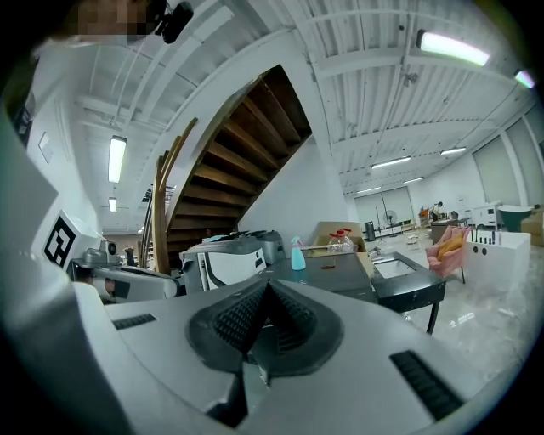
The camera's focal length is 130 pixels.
How far off is pixel (177,121) from whoever took this picture, in feet? Answer: 3.3
Give me the depth of pixel (362,128). (Unit: feet) Answer: 6.1
Which is closer to where the photo was taken from, pixel (231,193) or pixel (205,142)? Answer: pixel (205,142)
Please tell me whether pixel (186,172) or pixel (184,220) is farther from the camera. Answer: pixel (184,220)
How far is pixel (291,121) from where the picture was taken, in feet? Answer: 5.4
Checking: how far is pixel (205,142) from pixel (177,121), in feet? Answer: 1.7
Measure how far pixel (184,220) and pixel (231,193) are from each other. (Unit: feet) Answer: 2.7
